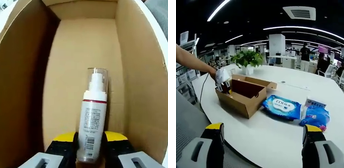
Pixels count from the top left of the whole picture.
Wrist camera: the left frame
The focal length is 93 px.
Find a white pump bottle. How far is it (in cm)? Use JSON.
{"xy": [92, 118], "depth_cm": 10.0}
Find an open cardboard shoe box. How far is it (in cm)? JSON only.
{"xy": [17, 96], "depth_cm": 9.3}
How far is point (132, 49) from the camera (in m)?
0.096
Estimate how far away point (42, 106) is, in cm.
13.0
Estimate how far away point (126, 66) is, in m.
0.121
